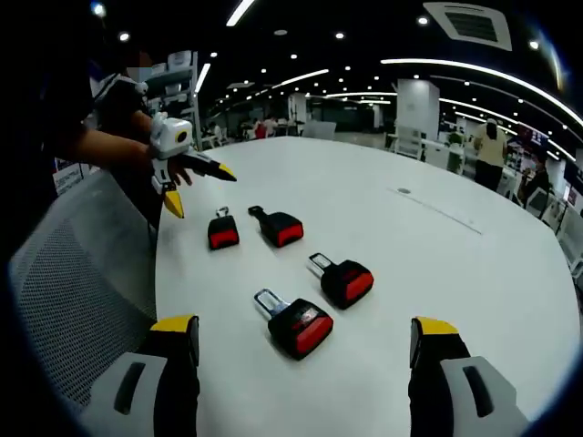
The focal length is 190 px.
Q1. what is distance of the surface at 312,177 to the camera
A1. about 57.6cm

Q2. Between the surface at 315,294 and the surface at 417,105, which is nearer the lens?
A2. the surface at 315,294

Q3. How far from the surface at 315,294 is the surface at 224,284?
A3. about 11.8cm

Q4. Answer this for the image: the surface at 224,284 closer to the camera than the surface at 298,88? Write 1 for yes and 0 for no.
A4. 1

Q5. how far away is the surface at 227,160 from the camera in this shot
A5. about 90.0cm

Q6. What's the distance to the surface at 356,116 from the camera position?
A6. about 513.4cm

